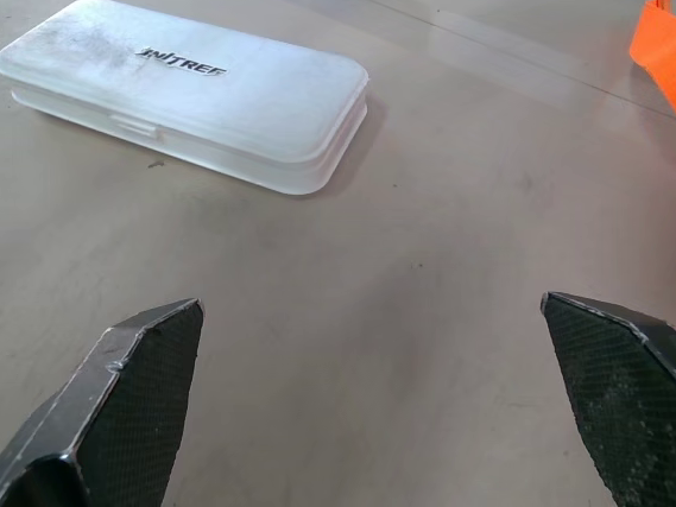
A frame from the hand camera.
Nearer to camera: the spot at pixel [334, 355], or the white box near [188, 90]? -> spot at pixel [334, 355]
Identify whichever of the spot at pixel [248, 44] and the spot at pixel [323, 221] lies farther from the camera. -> spot at pixel [248, 44]
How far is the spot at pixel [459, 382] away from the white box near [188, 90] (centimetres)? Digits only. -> 15.5
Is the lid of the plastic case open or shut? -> Shut
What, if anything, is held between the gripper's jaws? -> Nothing
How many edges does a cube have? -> Twelve
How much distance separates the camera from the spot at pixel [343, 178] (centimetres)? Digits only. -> 20.0
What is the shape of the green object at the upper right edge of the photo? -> The object there is orange, not green.
